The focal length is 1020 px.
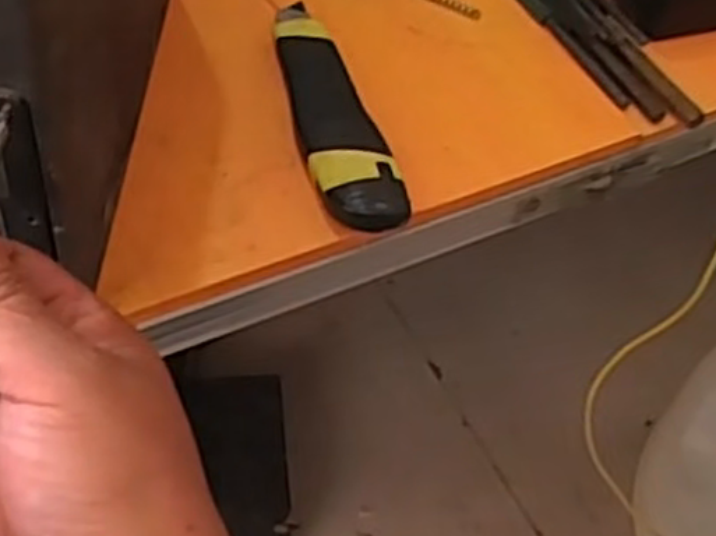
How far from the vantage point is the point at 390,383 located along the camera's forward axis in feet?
3.436

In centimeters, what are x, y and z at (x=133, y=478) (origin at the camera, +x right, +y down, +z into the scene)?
(-5.7, 5.3, 25.9)

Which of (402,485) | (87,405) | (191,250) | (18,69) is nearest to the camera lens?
(87,405)

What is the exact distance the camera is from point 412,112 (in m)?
0.526

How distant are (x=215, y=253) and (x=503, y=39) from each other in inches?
8.40

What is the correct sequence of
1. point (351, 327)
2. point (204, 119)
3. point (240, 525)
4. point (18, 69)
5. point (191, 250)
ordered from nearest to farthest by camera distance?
point (18, 69) < point (191, 250) < point (204, 119) < point (240, 525) < point (351, 327)

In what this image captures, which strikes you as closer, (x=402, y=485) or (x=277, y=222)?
(x=277, y=222)

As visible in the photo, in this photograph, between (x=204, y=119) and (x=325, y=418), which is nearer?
(x=204, y=119)

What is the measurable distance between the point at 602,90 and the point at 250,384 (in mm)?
452

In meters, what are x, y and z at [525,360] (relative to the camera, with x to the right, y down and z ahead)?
(0.166, 0.092, 1.047)

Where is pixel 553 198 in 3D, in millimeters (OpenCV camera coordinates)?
(101, -36, 539)

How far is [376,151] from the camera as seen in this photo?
18.96 inches

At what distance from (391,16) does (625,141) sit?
14.4cm

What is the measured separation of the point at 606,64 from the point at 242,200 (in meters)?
0.215

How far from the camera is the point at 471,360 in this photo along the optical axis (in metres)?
1.073

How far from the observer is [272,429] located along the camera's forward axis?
893 millimetres

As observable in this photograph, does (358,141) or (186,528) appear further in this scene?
(358,141)

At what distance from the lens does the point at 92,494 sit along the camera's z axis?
255 mm

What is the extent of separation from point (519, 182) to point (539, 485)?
595 millimetres

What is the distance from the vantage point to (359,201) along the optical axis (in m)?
0.467

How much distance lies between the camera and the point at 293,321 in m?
1.093

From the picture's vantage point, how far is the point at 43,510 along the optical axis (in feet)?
0.836

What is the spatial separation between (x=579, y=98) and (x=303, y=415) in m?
0.579
